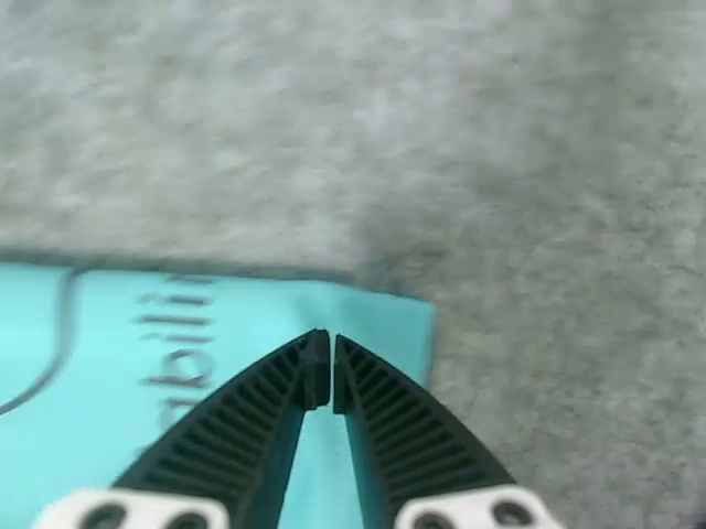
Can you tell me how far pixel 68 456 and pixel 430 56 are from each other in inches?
6.22

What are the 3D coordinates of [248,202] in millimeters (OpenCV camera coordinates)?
(-34, -18, 144)

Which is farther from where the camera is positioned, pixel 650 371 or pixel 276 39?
pixel 650 371

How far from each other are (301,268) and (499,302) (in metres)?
0.061

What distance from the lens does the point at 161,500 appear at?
0.073 metres

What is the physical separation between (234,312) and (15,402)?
0.228ft

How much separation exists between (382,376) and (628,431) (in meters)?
0.100

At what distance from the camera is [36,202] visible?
0.459 feet

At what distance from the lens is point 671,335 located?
159 millimetres

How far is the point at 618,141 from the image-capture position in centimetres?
14.8

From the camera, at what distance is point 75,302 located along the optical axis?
0.141m

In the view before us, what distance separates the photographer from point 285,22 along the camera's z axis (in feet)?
0.450

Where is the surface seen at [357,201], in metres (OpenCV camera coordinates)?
(-0.002, -0.019, 0.145)

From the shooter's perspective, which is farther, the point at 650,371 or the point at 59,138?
the point at 650,371

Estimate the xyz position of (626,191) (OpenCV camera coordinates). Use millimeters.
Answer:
(79, -22, 151)

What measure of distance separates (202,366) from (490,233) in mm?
94

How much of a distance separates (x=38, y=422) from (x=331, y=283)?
96 mm

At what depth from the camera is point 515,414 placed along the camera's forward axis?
0.159 m

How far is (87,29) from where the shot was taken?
13.5cm

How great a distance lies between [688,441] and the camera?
0.165 m
